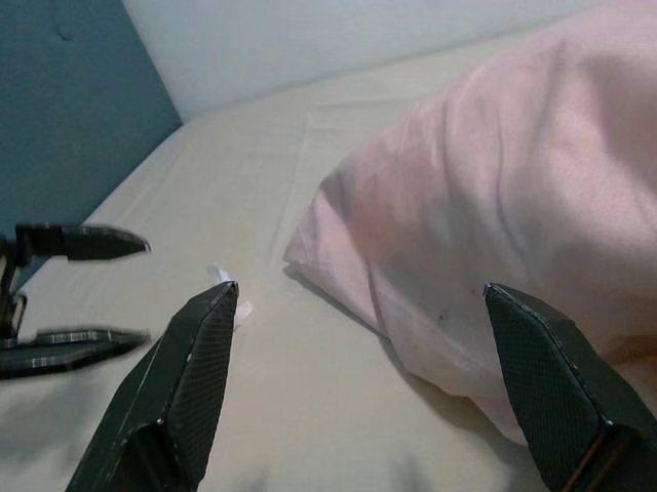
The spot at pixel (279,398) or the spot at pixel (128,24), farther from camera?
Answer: spot at pixel (128,24)
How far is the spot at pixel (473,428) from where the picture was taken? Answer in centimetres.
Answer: 22.2
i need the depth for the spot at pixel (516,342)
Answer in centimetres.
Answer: 9.4
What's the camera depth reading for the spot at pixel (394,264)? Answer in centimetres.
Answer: 27.2
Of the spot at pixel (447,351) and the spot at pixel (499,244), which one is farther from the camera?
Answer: spot at pixel (447,351)
